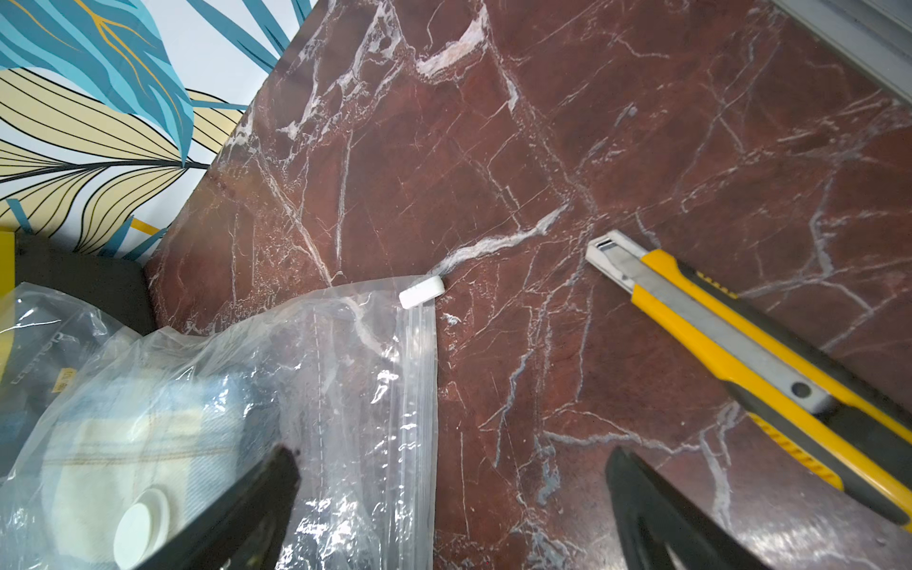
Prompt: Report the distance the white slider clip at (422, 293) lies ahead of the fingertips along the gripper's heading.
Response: 13.9 centimeters

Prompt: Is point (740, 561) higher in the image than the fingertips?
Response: no

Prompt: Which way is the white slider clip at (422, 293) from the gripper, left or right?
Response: left

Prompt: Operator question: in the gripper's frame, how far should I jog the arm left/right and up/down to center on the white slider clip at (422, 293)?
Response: left: 2.1 centimeters, then down: 2.2 centimeters

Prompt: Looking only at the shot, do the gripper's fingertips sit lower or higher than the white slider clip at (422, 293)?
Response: lower

